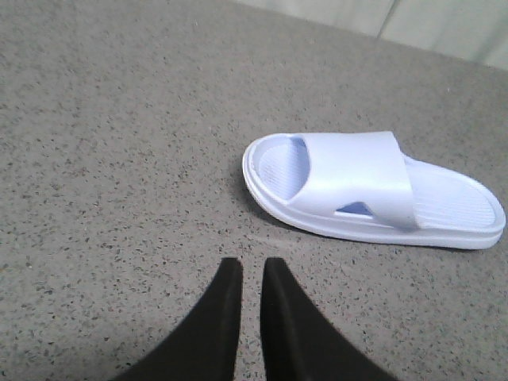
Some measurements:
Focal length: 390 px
<question>Camera-to-slipper at <339, 186> range (m)?</question>
<answer>0.293 m</answer>
<question>Width of the slipper at <339, 186> please. In m, please.</question>
<answer>0.095 m</answer>
